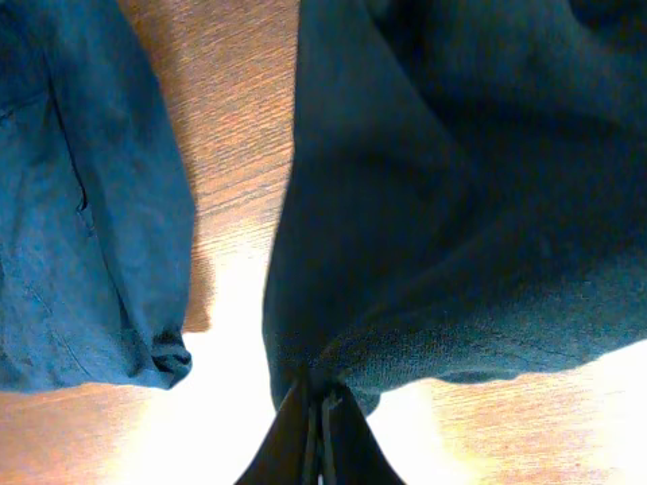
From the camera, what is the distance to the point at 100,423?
1.217 ft

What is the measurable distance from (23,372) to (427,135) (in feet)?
0.954

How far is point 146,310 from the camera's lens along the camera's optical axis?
0.815ft

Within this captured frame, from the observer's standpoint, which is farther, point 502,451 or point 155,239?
point 502,451

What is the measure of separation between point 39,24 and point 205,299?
17.3 centimetres

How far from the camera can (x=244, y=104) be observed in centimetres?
22.7

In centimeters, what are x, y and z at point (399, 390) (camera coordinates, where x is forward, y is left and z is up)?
(29.6, -5.2, -10.0)

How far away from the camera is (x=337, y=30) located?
0.197 m

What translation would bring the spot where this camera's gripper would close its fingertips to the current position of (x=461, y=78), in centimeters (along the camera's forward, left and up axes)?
(9.9, -6.2, 10.7)

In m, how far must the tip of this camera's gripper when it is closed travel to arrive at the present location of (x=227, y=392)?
0.254

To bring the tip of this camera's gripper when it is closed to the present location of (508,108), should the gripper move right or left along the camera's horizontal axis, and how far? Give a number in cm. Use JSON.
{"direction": "right", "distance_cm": 8.4}

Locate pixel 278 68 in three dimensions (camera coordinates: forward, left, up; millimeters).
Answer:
(216, 22, 86)

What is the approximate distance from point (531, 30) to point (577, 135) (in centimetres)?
5.0

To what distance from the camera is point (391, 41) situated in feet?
0.632

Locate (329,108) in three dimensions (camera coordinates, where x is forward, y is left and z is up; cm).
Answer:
(21.3, -0.3, 6.5)

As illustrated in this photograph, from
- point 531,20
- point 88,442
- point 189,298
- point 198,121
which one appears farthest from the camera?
point 88,442

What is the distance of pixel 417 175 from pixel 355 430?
159 mm

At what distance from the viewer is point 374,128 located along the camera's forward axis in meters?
0.209

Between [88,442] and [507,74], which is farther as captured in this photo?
[88,442]

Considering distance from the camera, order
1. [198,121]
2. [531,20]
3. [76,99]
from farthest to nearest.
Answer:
[198,121]
[76,99]
[531,20]

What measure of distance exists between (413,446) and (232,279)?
181mm

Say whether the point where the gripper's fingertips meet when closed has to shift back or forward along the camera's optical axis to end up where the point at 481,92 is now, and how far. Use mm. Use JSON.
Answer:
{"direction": "forward", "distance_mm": 100}

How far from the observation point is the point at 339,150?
0.719 feet

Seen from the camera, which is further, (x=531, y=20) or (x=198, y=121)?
(x=198, y=121)

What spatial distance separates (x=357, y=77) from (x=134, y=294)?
16.4cm

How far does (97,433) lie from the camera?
1.239 feet

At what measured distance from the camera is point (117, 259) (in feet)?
0.762
